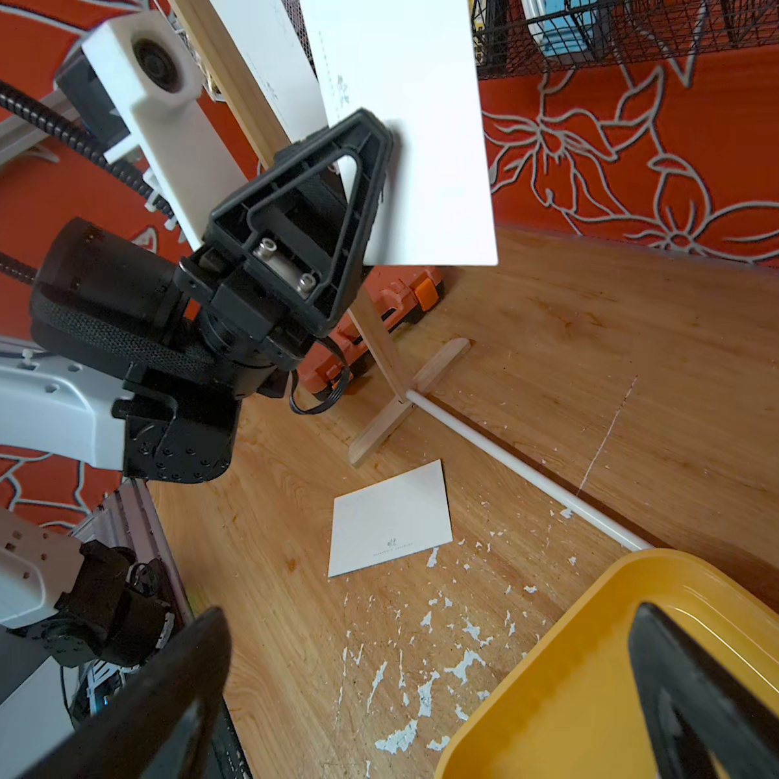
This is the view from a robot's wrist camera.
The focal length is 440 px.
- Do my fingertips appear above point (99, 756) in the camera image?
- Yes
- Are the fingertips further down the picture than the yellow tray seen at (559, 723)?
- No
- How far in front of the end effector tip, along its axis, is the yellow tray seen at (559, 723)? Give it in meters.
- 0.12 meters
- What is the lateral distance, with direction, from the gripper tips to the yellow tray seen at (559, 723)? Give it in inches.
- Right: 4 inches
